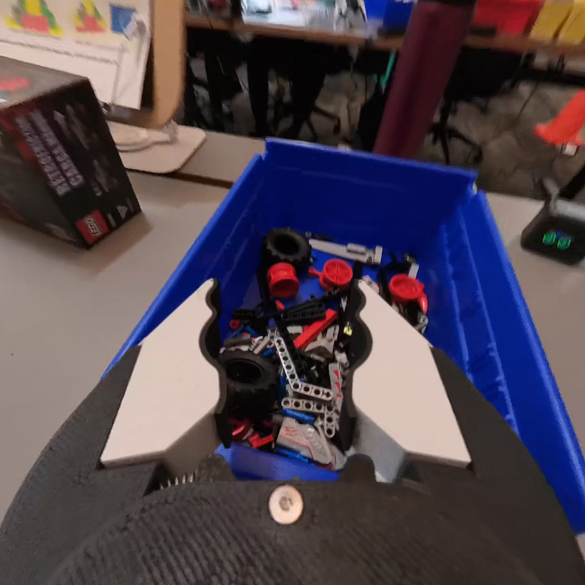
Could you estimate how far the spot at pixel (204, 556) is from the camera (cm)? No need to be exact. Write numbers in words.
Four centimetres.
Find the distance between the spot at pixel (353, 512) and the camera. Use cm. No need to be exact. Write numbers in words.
Five centimetres.
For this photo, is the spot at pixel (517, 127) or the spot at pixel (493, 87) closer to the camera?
The spot at pixel (493, 87).
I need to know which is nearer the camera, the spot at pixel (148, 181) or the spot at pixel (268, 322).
The spot at pixel (268, 322).
